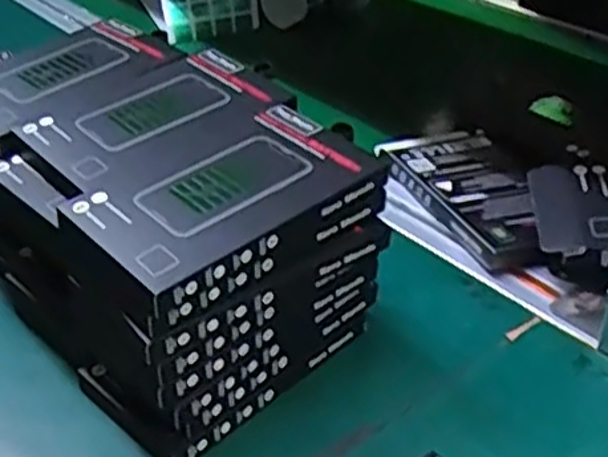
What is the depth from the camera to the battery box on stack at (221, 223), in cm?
38.0
